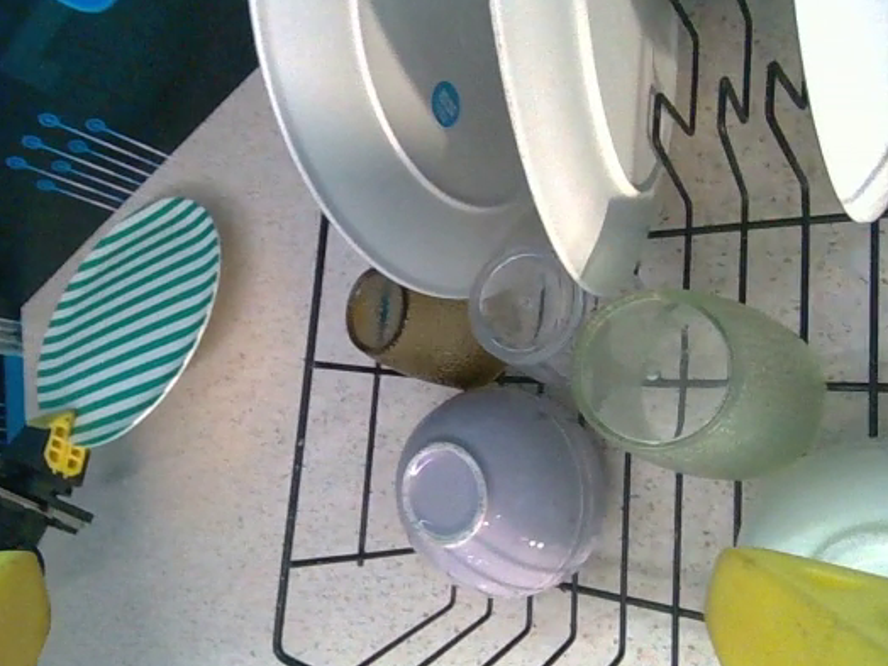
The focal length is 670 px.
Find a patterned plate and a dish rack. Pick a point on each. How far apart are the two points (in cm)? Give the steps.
Patterned plate: at (134, 307), depth ≈ 64.3 cm
Dish rack: at (304, 616), depth ≈ 49.8 cm
Gap across the image ≈ 29.8 cm
Depth gap = 64.3 - 49.8 = 14.5 cm
Distance = √(gap across the image² + depth gap²) = √(29.8² + 14.5²) = 33.1 cm
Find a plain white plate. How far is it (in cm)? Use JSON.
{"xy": [587, 22], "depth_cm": 20.5}
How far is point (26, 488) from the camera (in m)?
0.56
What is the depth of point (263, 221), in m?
0.60
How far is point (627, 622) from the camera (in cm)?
34.8
